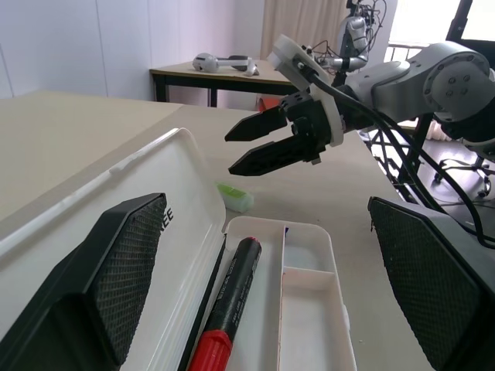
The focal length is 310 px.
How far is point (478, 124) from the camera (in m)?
0.279
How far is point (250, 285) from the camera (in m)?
0.223
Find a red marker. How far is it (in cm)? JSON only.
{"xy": [212, 353], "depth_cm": 16.5}
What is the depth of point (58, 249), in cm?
11.7
